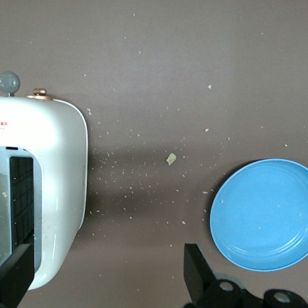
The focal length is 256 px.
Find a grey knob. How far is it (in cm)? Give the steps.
Position in the image: (8, 82)
Opposite edges: (1, 75), (17, 91)
Apparent size = √((17 − 1)² + (91 − 75)²) = 23 px
Physical size ≈ 2.3 cm
Distance from the camera = focal length × physical size / apparent size = 256 × 2.3 / 23 = 25.6 cm
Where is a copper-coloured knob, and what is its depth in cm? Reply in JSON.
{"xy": [39, 92], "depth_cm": 36.0}
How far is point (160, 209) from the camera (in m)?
0.44
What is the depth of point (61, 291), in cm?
46.9
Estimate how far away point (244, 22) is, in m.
0.39
